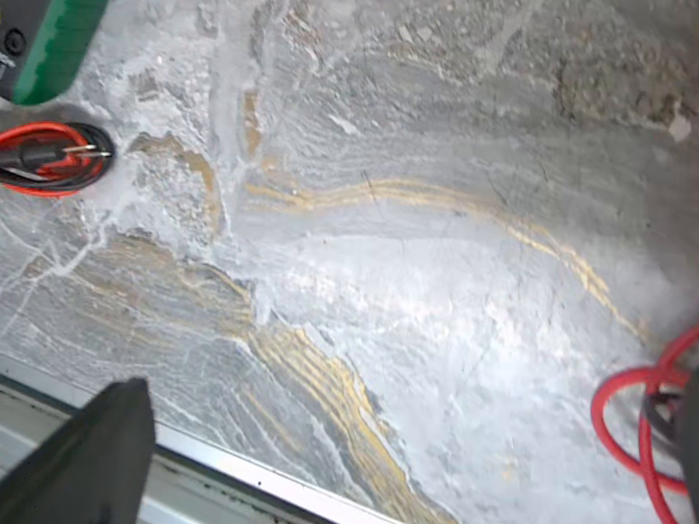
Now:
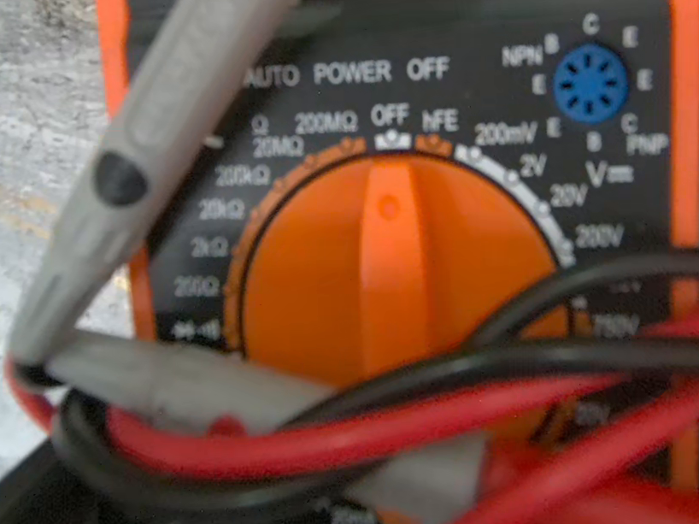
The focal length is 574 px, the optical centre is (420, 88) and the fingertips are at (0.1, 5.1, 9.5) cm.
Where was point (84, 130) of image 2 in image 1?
[577, 185]
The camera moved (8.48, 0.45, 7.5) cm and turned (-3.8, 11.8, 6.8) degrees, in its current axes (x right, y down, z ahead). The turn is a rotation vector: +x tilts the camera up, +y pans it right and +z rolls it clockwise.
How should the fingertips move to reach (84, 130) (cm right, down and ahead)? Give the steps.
In image 1: (577, 185)
Lens distortion: small
Corrected for the turn = (577, 185) rotated by (3.8, -11.8, -6.8) degrees = (462, 132)
Parallax in x = 462 - 84 = 378 px
Pixels from centre = 462 - 420 = 42 px
Depth = (focal length × move right - pixels from centre × move ahead) / parallax = (574 × 8.48 - 42 × 7.5) / 378 = (4867.52 - 315) / 378 = 4552.52 / 378 = 12.0 cm
Right of the camera = (x - centre x) × depth / focal length = (84 - 420) × 12.0 / 574 = -7.0 cm
Down from the camera = (y - centre y) × depth / focal length = (130 - 88) × 12.0 / 574 = 0.9 cm
Offset = (right, down, depth) - fingertips = (-7.0, 0.9, 12.0) - (0.1, 5.1, 9.5) = (-7.1, -4.2, 2.5) cm
Between the fingers? no
